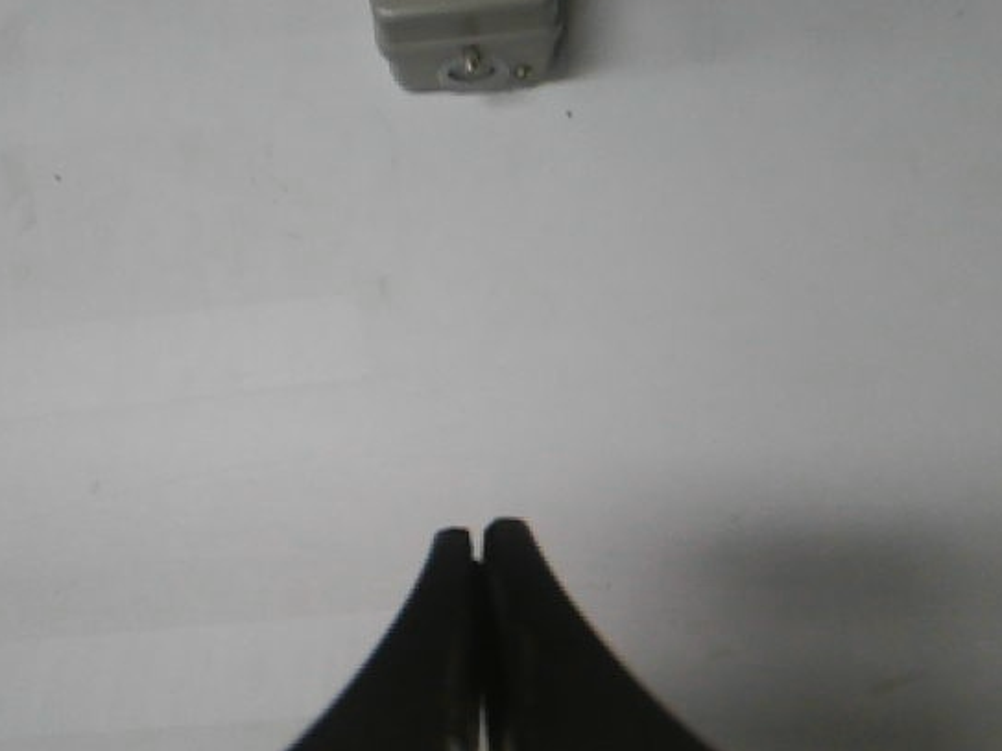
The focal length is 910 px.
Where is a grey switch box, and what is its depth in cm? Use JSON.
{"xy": [465, 13], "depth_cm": 27.5}
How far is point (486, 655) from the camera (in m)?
0.09
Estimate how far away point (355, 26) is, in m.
0.33
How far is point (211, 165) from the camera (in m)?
0.32
